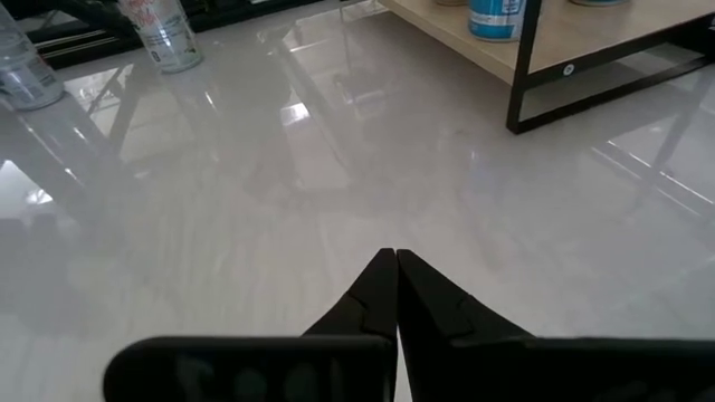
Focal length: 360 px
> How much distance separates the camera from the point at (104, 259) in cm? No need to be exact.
22 centimetres
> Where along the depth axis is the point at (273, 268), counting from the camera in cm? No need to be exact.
20 centimetres
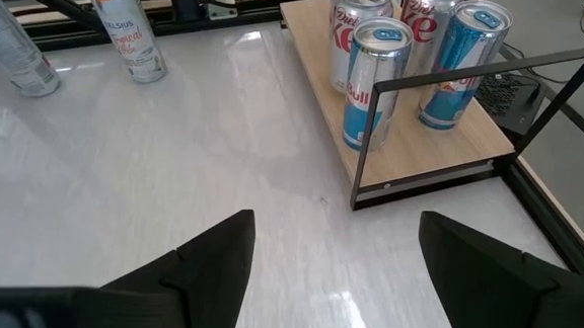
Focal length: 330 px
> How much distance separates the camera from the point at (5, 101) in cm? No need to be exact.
52 centimetres
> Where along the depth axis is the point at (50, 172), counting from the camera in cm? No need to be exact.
43 centimetres
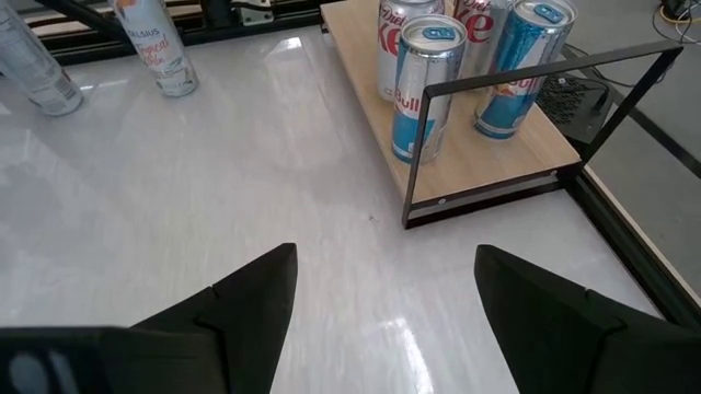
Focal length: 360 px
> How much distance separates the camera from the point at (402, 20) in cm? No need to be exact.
33 centimetres
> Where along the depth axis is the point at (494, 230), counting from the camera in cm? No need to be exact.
38 centimetres
